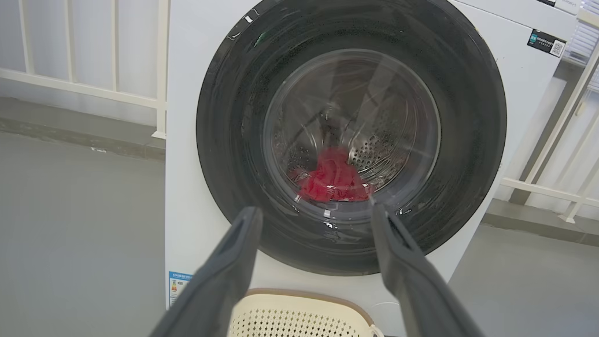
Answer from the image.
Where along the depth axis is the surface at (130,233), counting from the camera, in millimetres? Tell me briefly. In this image, the depth of the surface at (130,233) is roughly 796 mm.
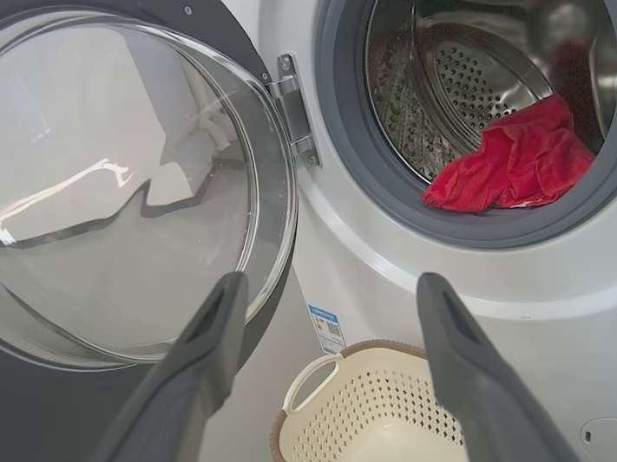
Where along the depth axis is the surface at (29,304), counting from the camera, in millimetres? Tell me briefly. In this image, the depth of the surface at (29,304) is roughly 300 mm.
